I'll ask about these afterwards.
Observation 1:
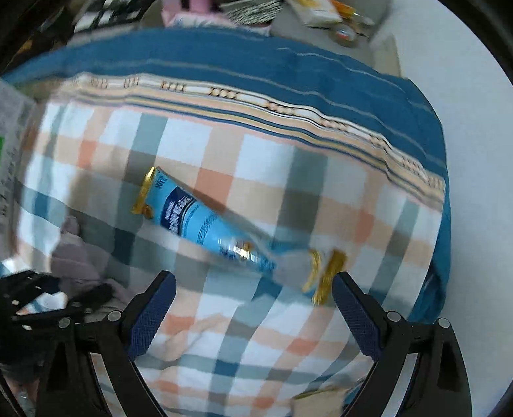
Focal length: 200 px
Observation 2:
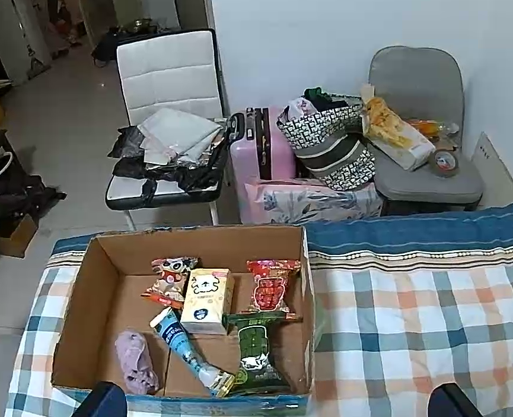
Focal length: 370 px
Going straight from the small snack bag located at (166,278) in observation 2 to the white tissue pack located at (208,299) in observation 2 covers 7.5 centimeters.
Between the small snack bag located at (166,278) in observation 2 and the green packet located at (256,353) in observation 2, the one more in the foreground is the green packet.
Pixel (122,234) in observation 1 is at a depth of 15.5 centimeters.
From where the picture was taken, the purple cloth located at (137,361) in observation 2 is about 44.6 centimeters away.
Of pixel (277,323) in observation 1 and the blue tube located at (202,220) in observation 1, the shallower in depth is the blue tube located at (202,220) in observation 1.
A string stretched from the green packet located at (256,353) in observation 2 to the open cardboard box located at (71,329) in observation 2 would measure 26.6 centimeters.
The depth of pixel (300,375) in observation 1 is 19.5 centimeters.
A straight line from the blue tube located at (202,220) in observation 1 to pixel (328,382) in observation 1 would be 29.3 centimeters long.
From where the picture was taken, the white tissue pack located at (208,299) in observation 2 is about 52.1 centimeters away.
